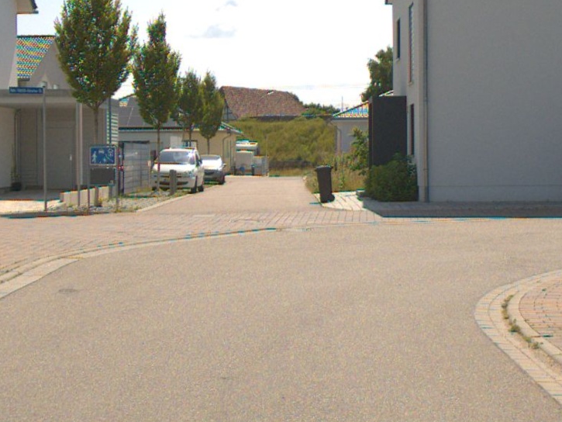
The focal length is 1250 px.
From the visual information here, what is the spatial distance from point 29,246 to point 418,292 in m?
7.75

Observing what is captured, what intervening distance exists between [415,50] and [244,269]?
17859 millimetres

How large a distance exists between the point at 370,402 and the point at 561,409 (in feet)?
3.89

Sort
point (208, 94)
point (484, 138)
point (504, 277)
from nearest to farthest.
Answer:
1. point (504, 277)
2. point (484, 138)
3. point (208, 94)

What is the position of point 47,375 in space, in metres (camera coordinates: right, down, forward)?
(-1.62, 1.09, 8.84)

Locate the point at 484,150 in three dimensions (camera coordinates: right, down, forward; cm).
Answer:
(535, -150, 3280)

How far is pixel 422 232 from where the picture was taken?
24151 millimetres

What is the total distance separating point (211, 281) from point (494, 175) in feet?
61.8

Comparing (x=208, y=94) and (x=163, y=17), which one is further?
(x=208, y=94)

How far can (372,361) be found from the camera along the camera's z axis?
9.50 metres

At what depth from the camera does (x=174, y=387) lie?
27.5ft

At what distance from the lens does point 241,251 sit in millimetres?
19404

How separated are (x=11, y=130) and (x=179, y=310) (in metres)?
30.1

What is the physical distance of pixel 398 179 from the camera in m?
33.4

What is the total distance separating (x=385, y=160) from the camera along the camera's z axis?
36.4m

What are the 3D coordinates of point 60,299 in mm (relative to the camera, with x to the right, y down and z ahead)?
(-2311, 874, 13271)

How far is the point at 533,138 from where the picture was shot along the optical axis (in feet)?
108

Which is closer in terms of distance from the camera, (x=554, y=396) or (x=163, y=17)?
(x=554, y=396)

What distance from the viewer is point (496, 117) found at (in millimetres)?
32760

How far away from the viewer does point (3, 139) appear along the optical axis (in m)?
40.1

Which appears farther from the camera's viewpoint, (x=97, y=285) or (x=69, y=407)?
(x=97, y=285)

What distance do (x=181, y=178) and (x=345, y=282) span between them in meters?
34.9

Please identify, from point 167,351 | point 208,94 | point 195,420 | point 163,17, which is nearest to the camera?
point 195,420
